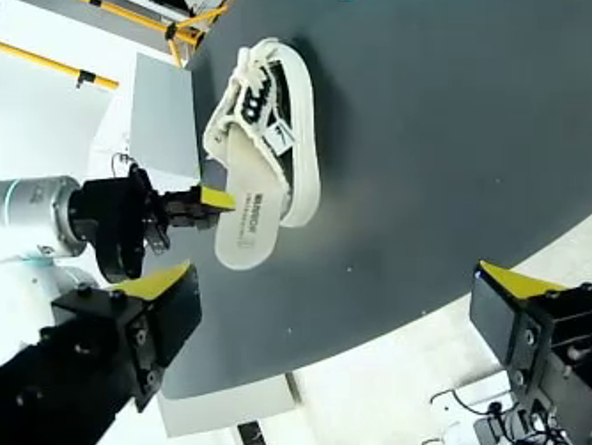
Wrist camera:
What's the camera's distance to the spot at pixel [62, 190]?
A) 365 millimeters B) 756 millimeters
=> A) 365 millimeters
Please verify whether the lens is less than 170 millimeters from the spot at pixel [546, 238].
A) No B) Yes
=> A) No
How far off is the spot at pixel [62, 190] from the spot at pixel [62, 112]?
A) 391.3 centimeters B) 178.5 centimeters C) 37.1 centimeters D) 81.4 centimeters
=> B) 178.5 centimeters
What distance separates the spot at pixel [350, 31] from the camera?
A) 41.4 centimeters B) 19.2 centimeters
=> A) 41.4 centimeters
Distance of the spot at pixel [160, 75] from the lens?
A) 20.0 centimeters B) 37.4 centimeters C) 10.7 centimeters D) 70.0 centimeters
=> D) 70.0 centimeters
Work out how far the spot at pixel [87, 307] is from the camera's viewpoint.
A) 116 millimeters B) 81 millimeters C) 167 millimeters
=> B) 81 millimeters
